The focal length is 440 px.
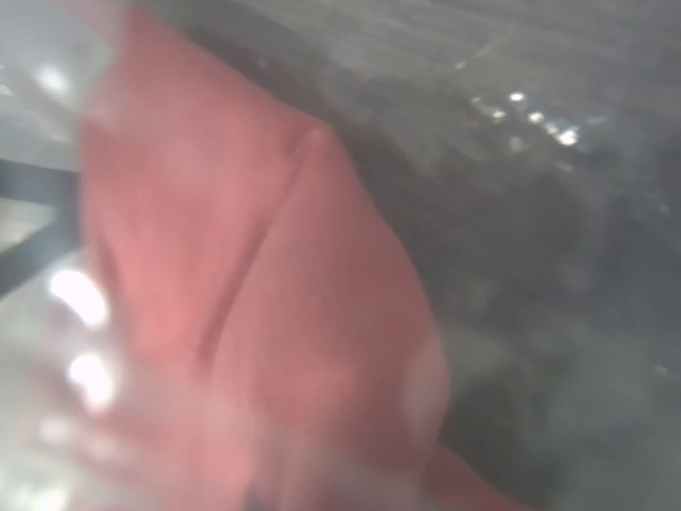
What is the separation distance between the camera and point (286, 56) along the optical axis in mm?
114

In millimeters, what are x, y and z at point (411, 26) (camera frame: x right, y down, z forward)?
(16, -49, 101)

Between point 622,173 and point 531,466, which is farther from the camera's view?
point 531,466

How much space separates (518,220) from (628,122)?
27 millimetres

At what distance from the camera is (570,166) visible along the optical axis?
95 millimetres

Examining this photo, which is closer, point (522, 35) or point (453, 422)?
point (522, 35)

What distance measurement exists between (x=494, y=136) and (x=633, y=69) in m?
0.027

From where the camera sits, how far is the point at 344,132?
0.370ft

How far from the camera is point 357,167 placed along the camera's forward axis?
11.4 centimetres

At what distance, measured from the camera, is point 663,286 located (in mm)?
94

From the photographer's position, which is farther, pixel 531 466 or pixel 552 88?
pixel 531 466

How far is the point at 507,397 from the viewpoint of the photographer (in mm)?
115

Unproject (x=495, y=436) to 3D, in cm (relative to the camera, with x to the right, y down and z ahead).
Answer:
(4.0, 4.4, 11.9)

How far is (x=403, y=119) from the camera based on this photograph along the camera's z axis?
0.351ft

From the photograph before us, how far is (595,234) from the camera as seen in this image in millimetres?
97

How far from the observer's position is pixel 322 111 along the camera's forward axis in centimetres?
11.3

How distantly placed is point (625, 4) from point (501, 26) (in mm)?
22

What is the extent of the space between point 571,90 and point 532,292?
42 mm

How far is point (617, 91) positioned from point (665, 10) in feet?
0.046

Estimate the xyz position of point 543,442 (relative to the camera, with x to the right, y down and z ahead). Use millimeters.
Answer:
(50, 43, 113)
